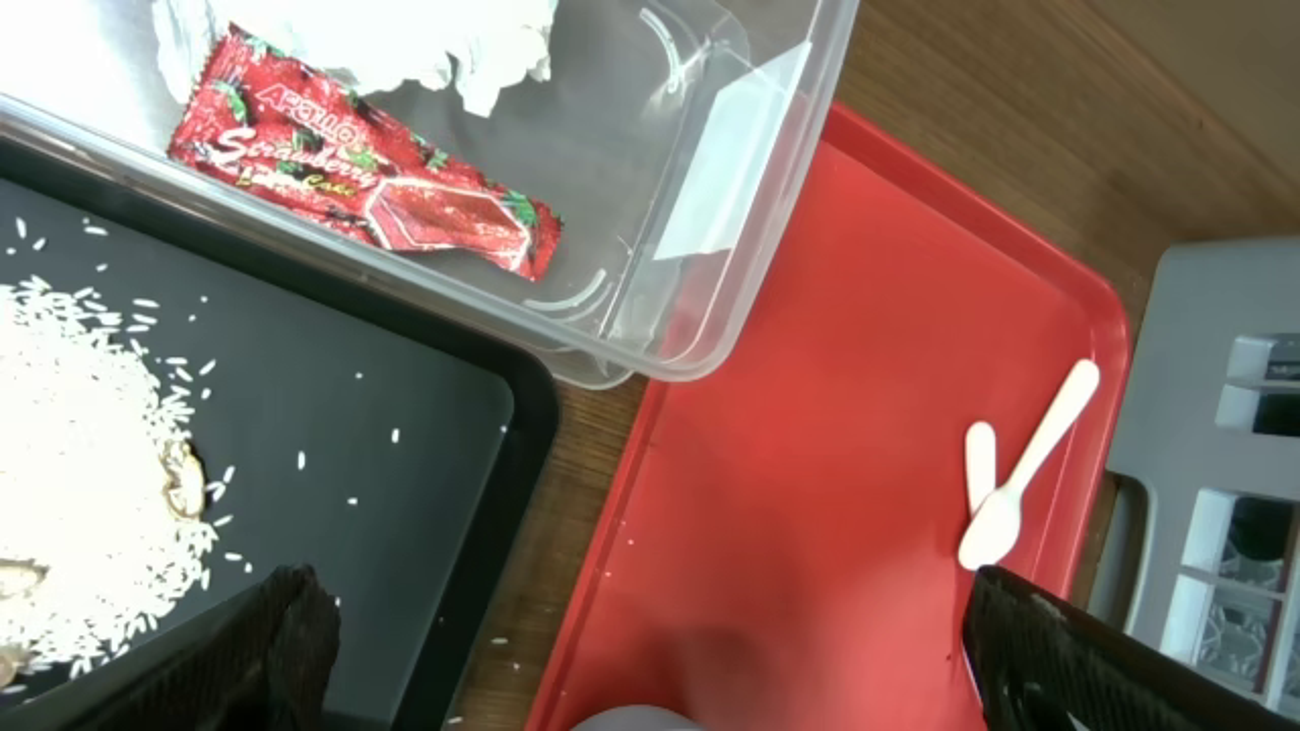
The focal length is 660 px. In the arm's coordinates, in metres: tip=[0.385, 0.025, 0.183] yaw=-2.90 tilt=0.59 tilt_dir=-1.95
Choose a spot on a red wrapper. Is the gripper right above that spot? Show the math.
Red wrapper: at (277, 133)
Spot straight below the gripper: (479, 453)
Error right in the picture ≈ -0.076 m
Error up in the picture ≈ 0.119 m
Picture right, in the arm's axes = (cos(yaw), sin(yaw)) = (cos(-2.90), sin(-2.90)) = (-0.971, -0.239)
Picture up, in the arm's axes = (-sin(yaw), cos(yaw)) = (0.239, -0.971)
Move = error right * picture right + error up * picture up = -0.076 * (-0.971, -0.239) + 0.119 * (0.239, -0.971) = (0.102, -0.097) m
Goal = tip + move = (0.385, 0.025) + (0.102, -0.097) = (0.487, -0.072) m
Distance to move = sqrt(0.102^2 + (-0.097)^2) = 0.141 m
Lined up (within 0.02 m)? 0.141 >= 0.02, so no
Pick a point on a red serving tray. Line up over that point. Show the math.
Red serving tray: at (768, 606)
Spot straight below the gripper: (479, 453)
Error right in the picture ≈ 0.142 m
Error up in the picture ≈ -0.080 m
Picture right, in the arm's axes = (cos(yaw), sin(yaw)) = (cos(-2.90), sin(-2.90)) = (-0.971, -0.239)
Picture up, in the arm's axes = (-sin(yaw), cos(yaw)) = (0.239, -0.971)
Move = error right * picture right + error up * picture up = 0.142 * (-0.971, -0.239) + (-0.080) * (0.239, -0.971) = (-0.157, 0.044) m
Goal = tip + move = (0.385, 0.025) + (-0.157, 0.044) = (0.228, 0.069) m
Distance to move = sqrt((-0.157)^2 + 0.044^2) = 0.163 m
Lined up already (within 0.02 m)? 0.163 >= 0.02, so no
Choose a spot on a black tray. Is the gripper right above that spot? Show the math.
Black tray: at (409, 549)
Spot straight below the gripper: (479, 453)
Error right in the picture ≈ -0.028 m
Error up in the picture ≈ -0.037 m
Picture right, in the arm's axes = (cos(yaw), sin(yaw)) = (cos(-2.90), sin(-2.90)) = (-0.971, -0.239)
Picture up, in the arm's axes = (-sin(yaw), cos(yaw)) = (0.239, -0.971)
Move = error right * picture right + error up * picture up = -0.028 * (-0.971, -0.239) + (-0.037) * (0.239, -0.971) = (0.018, 0.043) m
Goal = tip + move = (0.385, 0.025) + (0.018, 0.043) = (0.403, 0.068) m
Distance to move = sqrt(0.018^2 + 0.043^2) = 0.047 m
Lined up (within 0.02 m)? 0.047 >= 0.02, so no
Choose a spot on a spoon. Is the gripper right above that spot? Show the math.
Spoon: at (990, 537)
Spot straight below the gripper: (479, 453)
Error right in the picture ≈ 0.275 m
Error up in the picture ≈ -0.053 m
Picture right, in the arm's axes = (cos(yaw), sin(yaw)) = (cos(-2.90), sin(-2.90)) = (-0.971, -0.239)
Picture up, in the arm's axes = (-sin(yaw), cos(yaw)) = (0.239, -0.971)
Move = error right * picture right + error up * picture up = 0.275 * (-0.971, -0.239) + (-0.053) * (0.239, -0.971) = (-0.280, -0.014) m
Goal = tip + move = (0.385, 0.025) + (-0.280, -0.014) = (0.105, 0.011) m
Distance to move = sqrt((-0.280)^2 + (-0.014)^2) = 0.280 m
Lined up (within 0.02 m)? 0.280 >= 0.02, so no
